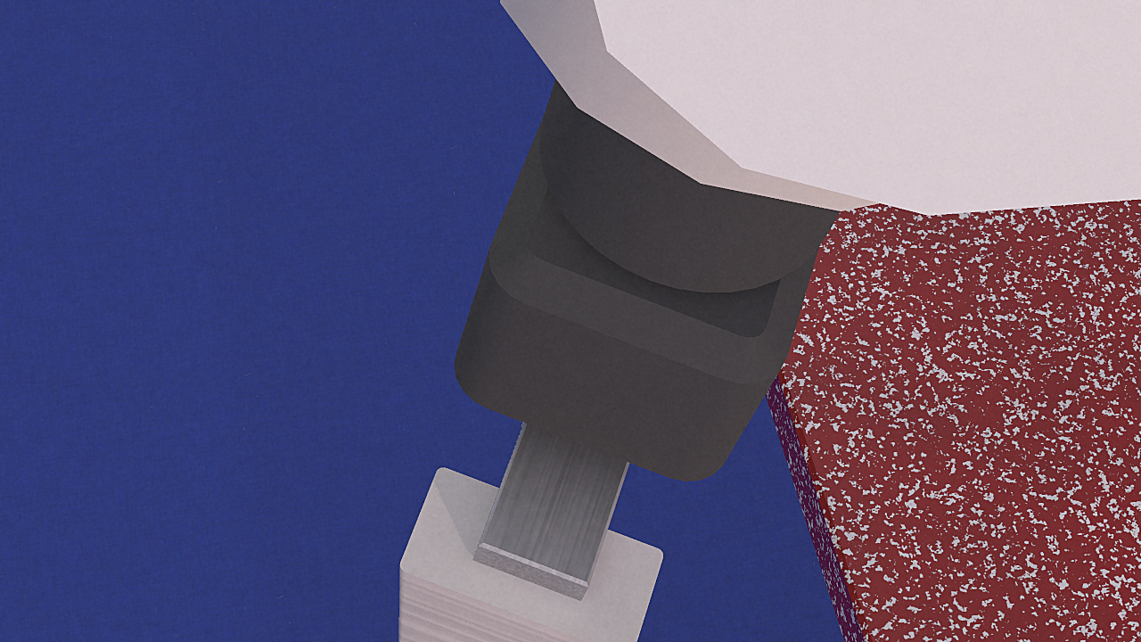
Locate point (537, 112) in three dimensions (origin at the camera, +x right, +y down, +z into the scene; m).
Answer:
(-0.031, -0.190, 1.831)

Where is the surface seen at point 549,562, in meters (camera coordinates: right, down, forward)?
(-0.003, 0.035, 0.289)

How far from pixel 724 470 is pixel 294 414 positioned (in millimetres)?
352

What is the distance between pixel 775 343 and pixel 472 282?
1449 mm

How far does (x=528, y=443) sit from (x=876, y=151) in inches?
4.92

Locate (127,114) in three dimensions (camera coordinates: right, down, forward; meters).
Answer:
(-0.402, -0.187, 1.817)

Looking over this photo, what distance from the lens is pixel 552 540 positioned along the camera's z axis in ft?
0.955

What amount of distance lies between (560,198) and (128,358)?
144.0 cm

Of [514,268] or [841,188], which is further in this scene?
[514,268]

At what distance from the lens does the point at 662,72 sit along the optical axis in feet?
0.561

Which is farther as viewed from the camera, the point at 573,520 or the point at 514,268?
the point at 573,520

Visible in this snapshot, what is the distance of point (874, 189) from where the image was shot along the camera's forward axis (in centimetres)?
18.8

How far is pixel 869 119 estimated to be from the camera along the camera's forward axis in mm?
179

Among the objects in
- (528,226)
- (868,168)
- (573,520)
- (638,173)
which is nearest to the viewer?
(868,168)

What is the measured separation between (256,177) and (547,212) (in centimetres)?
153.4

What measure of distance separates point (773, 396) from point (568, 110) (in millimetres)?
537

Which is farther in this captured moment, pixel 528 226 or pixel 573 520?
pixel 573 520

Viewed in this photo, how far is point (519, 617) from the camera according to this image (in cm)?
29.1

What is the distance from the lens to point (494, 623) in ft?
0.972

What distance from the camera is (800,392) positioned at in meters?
0.768

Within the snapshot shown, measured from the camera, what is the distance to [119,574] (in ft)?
5.065

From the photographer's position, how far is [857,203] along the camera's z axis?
0.225 metres

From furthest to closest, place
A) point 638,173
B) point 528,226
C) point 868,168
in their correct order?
1. point 528,226
2. point 638,173
3. point 868,168
